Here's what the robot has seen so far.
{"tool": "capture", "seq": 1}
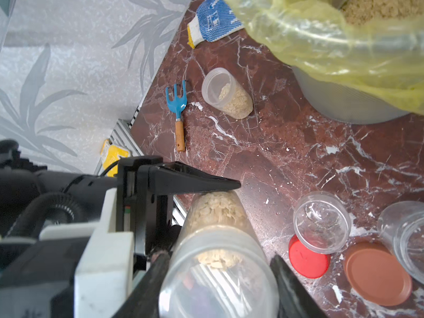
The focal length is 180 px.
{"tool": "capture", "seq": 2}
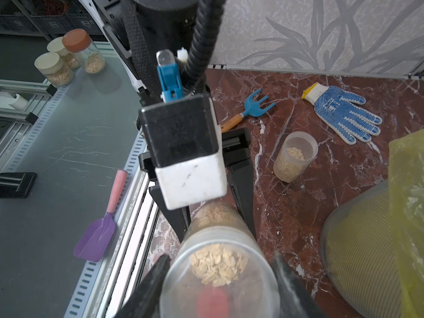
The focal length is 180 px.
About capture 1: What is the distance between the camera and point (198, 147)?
50.0 centimetres

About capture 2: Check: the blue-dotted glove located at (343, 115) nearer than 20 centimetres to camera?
nope

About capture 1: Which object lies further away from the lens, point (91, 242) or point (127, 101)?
point (127, 101)

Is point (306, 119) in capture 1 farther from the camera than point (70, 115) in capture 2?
nope

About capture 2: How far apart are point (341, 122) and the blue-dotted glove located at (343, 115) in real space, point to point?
2.5 centimetres

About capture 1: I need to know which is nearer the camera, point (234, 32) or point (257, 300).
point (257, 300)

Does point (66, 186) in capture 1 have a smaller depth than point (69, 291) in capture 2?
yep

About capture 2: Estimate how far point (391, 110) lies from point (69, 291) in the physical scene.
92.7 centimetres

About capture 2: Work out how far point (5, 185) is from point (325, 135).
88.5 centimetres

